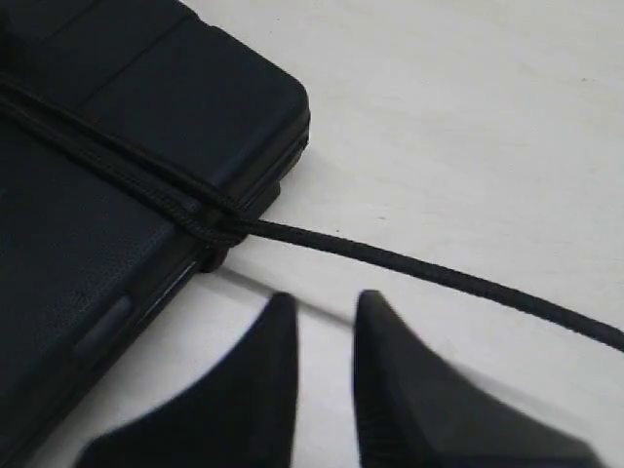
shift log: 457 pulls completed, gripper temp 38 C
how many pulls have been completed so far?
457 pulls have been completed.
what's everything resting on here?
a flat whitish surface
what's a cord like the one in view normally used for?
It's normally used for tying things up or pulling them.
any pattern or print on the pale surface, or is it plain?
mostly plain, a few faint marks
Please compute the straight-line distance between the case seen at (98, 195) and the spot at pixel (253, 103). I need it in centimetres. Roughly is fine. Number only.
8
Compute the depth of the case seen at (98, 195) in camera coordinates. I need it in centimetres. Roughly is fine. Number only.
19
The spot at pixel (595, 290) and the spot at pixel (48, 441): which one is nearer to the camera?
spot at pixel (48, 441)
